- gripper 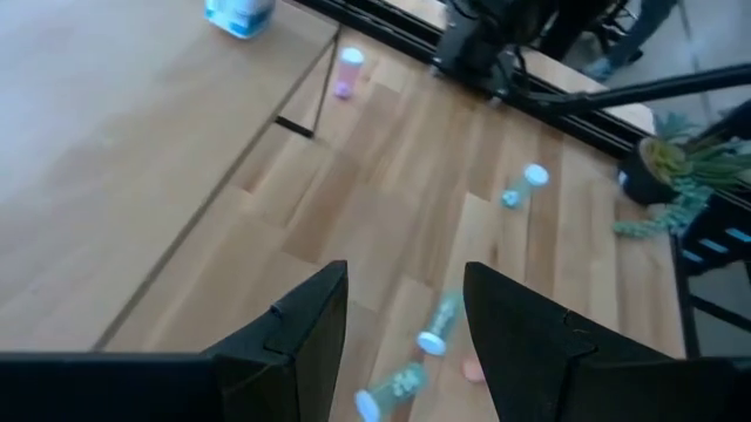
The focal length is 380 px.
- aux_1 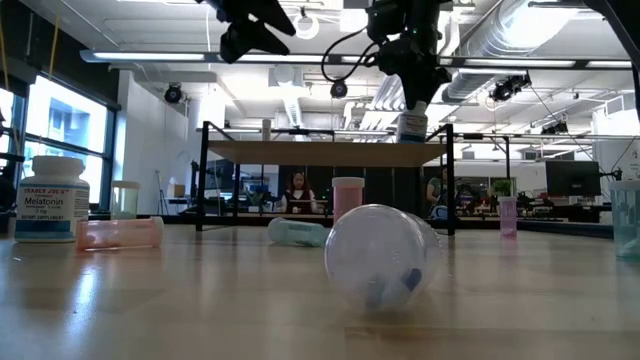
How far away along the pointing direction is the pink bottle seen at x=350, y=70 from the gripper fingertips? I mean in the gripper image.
0.399 m
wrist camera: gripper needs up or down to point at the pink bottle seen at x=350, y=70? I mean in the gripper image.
up
